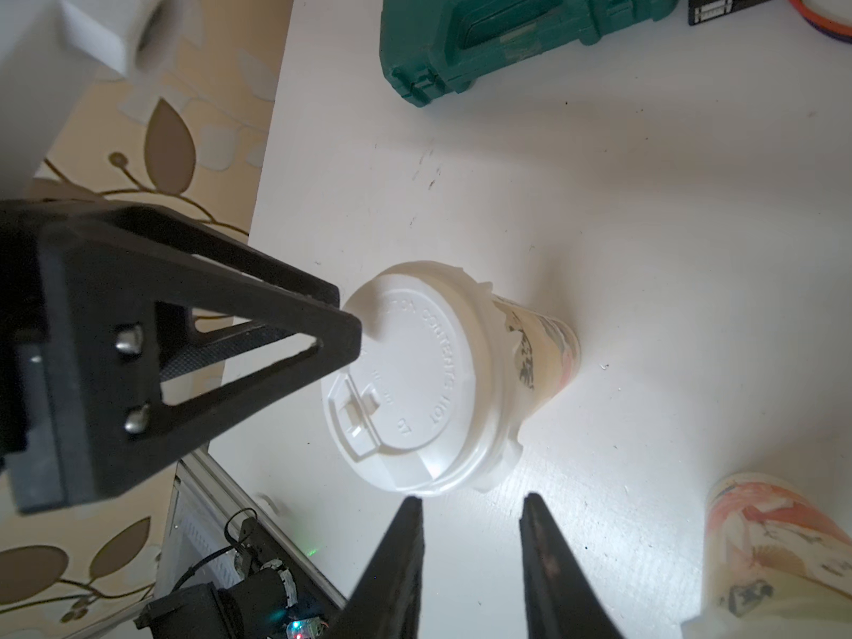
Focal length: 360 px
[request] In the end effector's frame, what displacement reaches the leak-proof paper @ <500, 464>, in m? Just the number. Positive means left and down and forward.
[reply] (-0.013, 0.027, 0.041)
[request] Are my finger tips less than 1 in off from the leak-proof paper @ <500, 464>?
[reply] no
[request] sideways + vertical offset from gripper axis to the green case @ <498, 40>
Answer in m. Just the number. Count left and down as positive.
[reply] (-0.023, -0.143)
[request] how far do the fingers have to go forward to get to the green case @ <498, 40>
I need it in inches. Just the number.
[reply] 11.4
